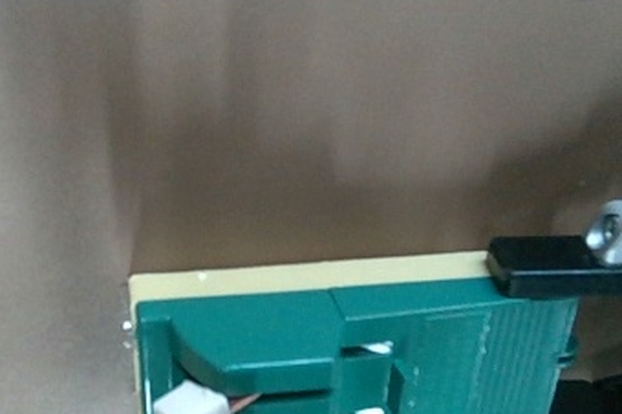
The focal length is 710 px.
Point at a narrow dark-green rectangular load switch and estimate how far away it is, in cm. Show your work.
Pixel: (377, 350)
Edges: (140, 387), (571, 358)
Size in pixels = sqrt((571 - 140)**2 + (387 - 358)**2) = 432 px
True size ~ 12.0 cm
Depth = focal length * true size / size in pixels = 710 * 12.0 / 432 = 19.7 cm
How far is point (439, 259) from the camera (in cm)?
19.4
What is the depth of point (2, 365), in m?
0.199
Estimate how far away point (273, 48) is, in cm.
16.8
